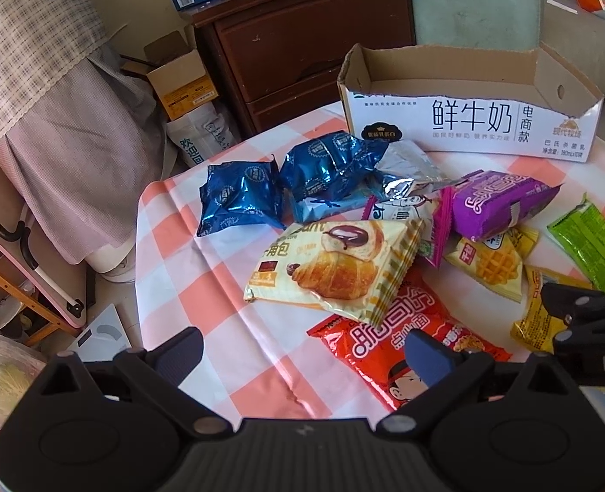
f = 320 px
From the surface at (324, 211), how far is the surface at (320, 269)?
roughly 91 mm
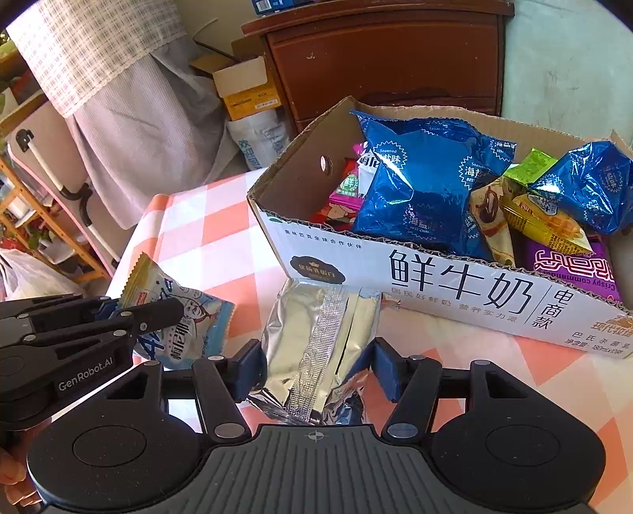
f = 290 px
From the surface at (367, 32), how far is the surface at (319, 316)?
roughly 482 mm
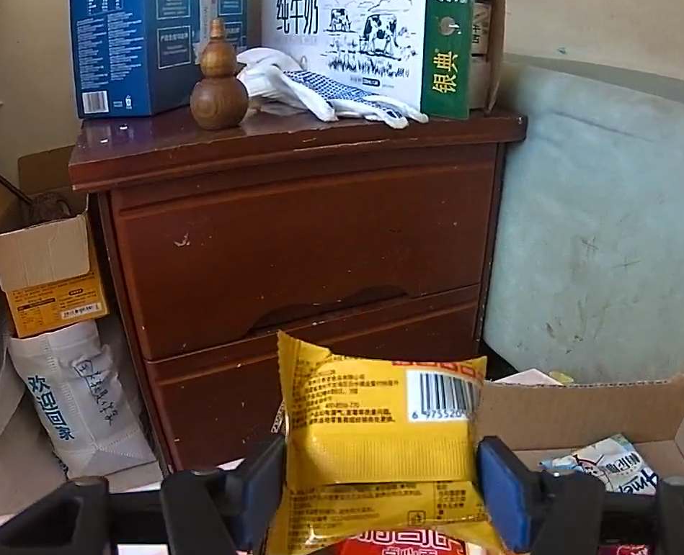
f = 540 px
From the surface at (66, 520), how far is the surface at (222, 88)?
roughly 451 mm
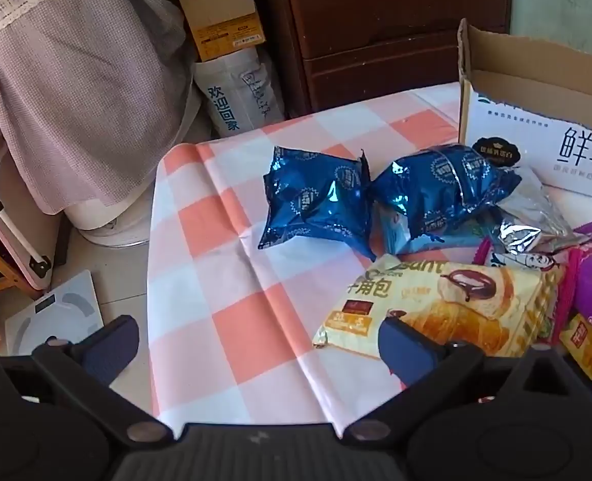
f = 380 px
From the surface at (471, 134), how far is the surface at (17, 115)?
roughly 633 mm
